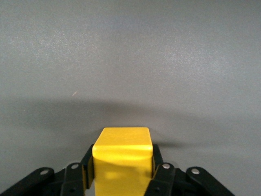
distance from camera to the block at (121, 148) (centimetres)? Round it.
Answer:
12 centimetres.
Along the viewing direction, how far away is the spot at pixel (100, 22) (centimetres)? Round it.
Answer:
16 centimetres.
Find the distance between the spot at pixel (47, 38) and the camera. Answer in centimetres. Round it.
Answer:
16 centimetres.
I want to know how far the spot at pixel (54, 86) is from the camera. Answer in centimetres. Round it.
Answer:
17 centimetres.
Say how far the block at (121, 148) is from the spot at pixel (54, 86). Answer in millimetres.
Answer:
103 millimetres.
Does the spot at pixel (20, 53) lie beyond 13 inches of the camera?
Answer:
No.
